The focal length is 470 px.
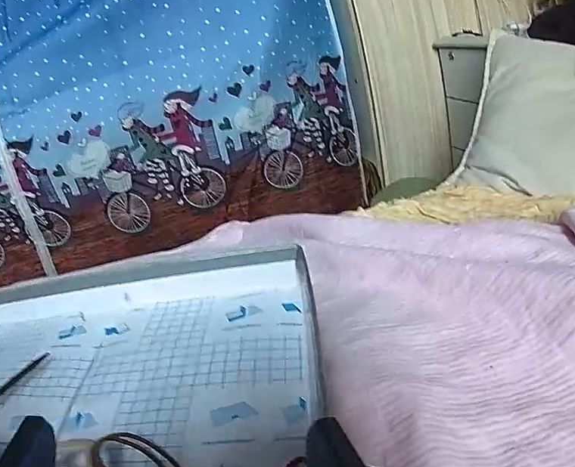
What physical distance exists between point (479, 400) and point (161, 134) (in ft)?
2.765

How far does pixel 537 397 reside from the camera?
21.7cm

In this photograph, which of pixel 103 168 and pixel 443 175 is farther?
pixel 443 175

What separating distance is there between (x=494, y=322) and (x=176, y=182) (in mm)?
808

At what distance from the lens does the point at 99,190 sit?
936 mm

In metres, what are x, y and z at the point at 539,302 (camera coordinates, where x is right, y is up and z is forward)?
(0.161, -0.036, 0.262)

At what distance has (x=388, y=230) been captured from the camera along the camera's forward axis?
1.325ft

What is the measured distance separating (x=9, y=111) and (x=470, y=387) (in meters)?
0.967

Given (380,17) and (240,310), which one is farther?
(380,17)

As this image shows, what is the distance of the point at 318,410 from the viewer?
21.9 cm

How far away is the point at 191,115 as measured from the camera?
93.3 centimetres

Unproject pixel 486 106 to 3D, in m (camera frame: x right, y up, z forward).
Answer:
(0.333, 0.214, 0.696)

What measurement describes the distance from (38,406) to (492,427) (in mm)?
290

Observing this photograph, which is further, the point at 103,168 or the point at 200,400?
the point at 103,168

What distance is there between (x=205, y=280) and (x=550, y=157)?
0.503 meters

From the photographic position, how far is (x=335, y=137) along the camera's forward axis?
108.4 centimetres

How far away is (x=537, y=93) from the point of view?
618mm

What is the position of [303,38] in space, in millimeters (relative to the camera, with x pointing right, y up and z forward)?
(52, 432, 970)

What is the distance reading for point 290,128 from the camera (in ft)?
3.350

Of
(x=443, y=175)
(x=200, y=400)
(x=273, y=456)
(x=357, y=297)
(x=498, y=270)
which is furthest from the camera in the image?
(x=443, y=175)

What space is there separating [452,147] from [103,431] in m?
1.117

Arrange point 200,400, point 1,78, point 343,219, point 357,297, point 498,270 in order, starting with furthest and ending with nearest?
point 1,78
point 343,219
point 357,297
point 498,270
point 200,400

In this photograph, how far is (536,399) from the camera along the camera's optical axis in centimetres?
21.5
